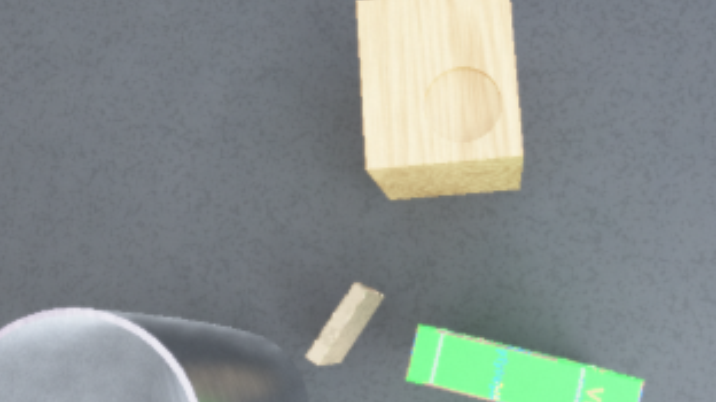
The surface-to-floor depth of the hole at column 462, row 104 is 0.4 cm.
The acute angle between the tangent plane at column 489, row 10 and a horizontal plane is 0 degrees.
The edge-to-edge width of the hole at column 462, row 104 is 3.1 cm.
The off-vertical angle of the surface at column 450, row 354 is 90 degrees.
